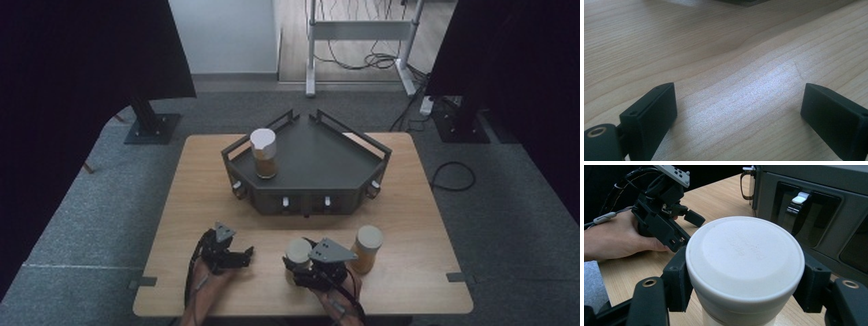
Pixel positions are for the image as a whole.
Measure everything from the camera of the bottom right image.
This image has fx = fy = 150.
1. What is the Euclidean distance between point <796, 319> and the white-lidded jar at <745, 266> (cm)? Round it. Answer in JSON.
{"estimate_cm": 13}
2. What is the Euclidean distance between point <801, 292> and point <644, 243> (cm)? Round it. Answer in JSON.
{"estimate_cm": 19}
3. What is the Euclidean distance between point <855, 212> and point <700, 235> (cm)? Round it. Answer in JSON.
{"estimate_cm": 14}
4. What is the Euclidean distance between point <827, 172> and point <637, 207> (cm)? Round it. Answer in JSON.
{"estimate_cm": 21}
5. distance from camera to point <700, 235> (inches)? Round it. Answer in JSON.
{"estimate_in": 3}
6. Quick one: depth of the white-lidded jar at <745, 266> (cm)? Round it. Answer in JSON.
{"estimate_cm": 7}
